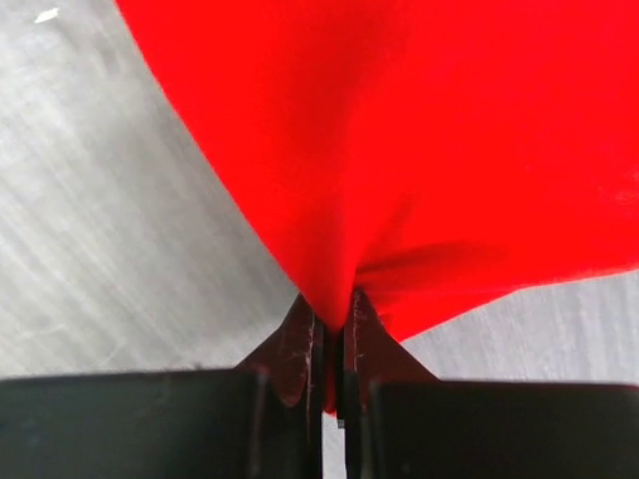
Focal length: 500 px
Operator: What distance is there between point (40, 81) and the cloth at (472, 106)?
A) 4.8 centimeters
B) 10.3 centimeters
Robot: B
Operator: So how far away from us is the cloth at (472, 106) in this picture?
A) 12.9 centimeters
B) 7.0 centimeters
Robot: A
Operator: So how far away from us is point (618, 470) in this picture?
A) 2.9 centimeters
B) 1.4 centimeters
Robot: A
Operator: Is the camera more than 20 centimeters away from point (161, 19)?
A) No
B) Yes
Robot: A
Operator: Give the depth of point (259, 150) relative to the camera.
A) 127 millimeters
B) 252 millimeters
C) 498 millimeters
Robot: A
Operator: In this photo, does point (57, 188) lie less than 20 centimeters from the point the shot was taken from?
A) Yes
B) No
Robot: A
